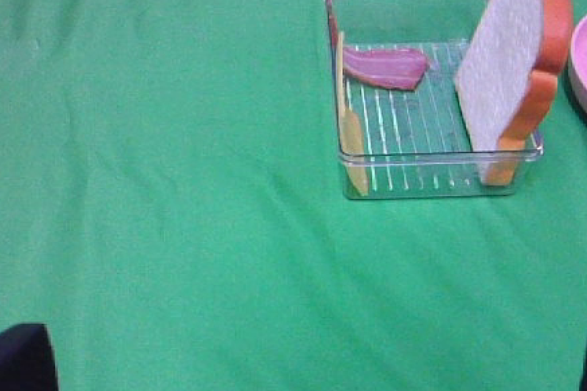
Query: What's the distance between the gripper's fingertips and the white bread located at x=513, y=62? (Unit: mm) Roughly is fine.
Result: 343
